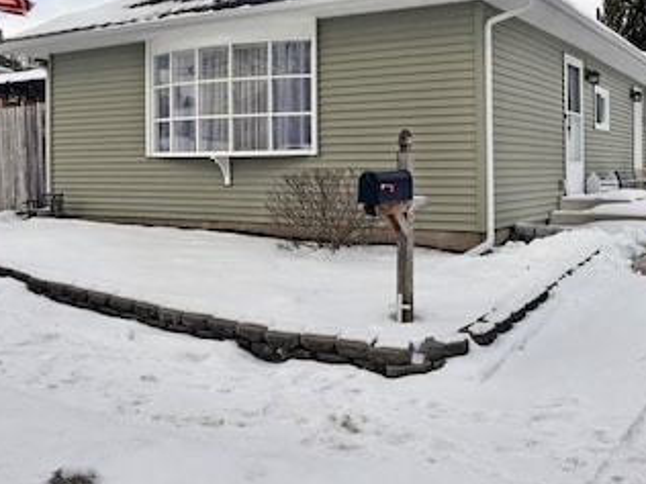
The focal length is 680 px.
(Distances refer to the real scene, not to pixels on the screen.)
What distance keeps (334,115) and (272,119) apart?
819 mm

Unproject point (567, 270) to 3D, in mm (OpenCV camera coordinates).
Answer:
(2081, 242, 5604)

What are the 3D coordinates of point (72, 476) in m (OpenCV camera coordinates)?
(-0.90, 0.84, 2.69)

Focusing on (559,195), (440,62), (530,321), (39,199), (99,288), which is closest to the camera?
(530,321)

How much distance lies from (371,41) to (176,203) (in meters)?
3.49

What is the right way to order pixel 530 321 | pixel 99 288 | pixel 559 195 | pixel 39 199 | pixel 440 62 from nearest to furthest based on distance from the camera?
pixel 530 321 → pixel 99 288 → pixel 440 62 → pixel 559 195 → pixel 39 199

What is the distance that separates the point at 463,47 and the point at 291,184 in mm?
2367

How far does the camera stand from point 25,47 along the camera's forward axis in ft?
33.0

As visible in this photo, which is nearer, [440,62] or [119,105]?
[440,62]

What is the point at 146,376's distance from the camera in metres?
3.93

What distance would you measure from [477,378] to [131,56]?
740 centimetres

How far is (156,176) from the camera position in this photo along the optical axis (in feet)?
30.5

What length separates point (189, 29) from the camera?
8.30 m

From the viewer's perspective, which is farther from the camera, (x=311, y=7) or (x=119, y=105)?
(x=119, y=105)

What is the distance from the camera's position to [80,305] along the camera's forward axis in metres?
5.47

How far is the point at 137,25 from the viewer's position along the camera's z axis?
331 inches

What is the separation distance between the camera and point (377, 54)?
7.18m

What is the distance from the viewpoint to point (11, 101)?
24233mm

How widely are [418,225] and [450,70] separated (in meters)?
1.67

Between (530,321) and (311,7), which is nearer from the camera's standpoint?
(530,321)

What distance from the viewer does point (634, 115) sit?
12999 mm

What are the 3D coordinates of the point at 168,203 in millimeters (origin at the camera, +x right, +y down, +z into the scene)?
(-2006, -542, 9200)

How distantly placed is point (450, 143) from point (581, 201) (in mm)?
2861
